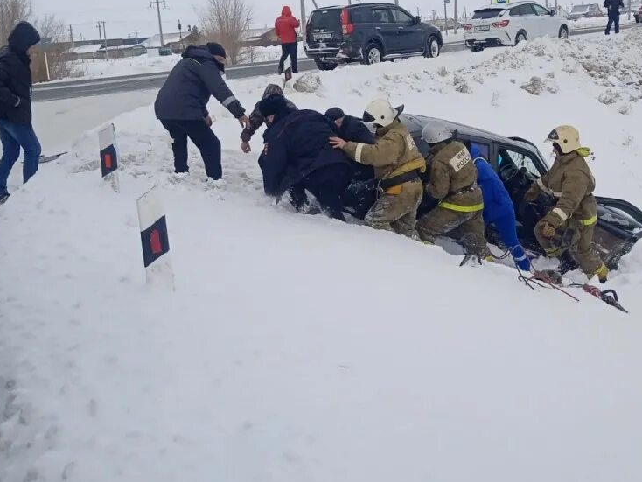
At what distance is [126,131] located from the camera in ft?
33.3

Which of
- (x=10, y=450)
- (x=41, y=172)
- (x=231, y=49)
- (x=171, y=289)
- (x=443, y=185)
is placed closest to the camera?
(x=10, y=450)

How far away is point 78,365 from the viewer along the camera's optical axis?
3985 millimetres

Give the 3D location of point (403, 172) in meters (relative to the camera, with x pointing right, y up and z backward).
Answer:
(0.71, 0.58, -6.71)

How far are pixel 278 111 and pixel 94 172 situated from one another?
2535 millimetres

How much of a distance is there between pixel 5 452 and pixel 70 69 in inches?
1250

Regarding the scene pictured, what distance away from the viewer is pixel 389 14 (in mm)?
19762

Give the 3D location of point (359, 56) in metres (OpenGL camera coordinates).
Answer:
(0.92, 4.44, -18.83)

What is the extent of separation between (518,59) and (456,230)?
12337 millimetres

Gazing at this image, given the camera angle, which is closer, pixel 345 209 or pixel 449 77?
pixel 345 209

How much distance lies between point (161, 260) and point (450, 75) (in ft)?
43.4

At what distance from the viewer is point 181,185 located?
26.1 feet

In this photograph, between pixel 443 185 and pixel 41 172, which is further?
pixel 41 172

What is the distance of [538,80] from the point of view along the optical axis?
679 inches

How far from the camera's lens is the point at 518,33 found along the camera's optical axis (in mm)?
23616

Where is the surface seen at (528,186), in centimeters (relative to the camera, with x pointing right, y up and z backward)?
(213, 56, -797)

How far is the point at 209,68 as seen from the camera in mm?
7729

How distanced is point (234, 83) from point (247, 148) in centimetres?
720

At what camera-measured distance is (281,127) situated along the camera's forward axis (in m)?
6.96

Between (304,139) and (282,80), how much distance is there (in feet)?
26.0

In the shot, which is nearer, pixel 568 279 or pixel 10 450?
pixel 10 450

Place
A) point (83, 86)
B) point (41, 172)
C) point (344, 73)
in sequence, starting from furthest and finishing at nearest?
1. point (83, 86)
2. point (344, 73)
3. point (41, 172)

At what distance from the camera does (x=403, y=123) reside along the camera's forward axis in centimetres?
699
